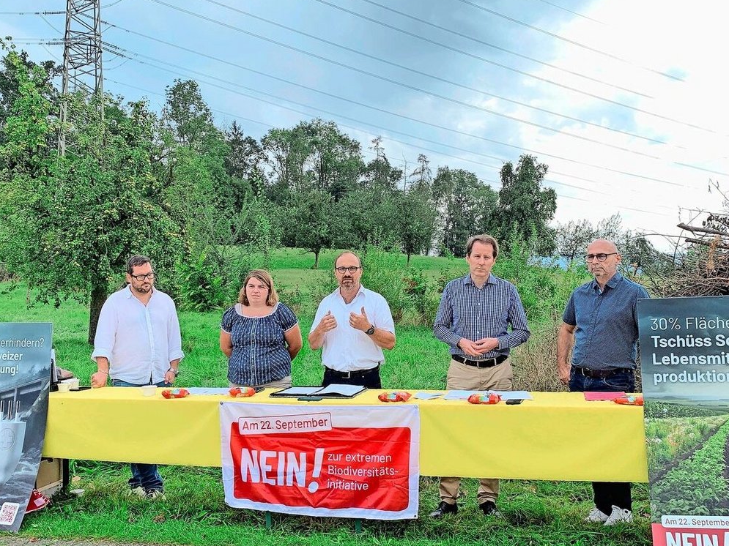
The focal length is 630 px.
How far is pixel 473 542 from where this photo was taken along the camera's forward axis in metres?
3.74

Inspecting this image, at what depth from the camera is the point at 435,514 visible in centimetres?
412

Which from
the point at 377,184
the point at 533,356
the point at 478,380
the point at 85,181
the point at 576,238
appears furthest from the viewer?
the point at 377,184

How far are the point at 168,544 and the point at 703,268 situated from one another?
422 cm

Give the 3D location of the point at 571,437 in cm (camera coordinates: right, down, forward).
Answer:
(117, 93, 357)

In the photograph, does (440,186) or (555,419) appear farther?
(440,186)

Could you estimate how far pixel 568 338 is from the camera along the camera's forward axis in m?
4.67

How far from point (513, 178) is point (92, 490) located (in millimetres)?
35385

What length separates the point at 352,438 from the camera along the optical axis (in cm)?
386

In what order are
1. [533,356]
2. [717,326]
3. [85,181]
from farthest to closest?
[85,181] → [533,356] → [717,326]

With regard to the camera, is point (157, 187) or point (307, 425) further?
point (157, 187)

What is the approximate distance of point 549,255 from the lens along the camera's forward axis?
14.1 metres

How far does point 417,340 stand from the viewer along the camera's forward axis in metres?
12.8

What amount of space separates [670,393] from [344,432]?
1.86 meters

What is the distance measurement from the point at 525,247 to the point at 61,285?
9.10 metres

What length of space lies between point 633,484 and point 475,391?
5.72ft

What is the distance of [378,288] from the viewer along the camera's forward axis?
45.2 feet

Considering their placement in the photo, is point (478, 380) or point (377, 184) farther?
point (377, 184)

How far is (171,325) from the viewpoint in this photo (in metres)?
4.90

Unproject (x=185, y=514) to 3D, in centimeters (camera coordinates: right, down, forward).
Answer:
(-124, 167, 431)

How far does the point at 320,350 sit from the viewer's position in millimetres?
11974

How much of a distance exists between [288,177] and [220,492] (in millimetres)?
47408

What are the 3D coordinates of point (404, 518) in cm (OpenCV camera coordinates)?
(24, 149, 381)
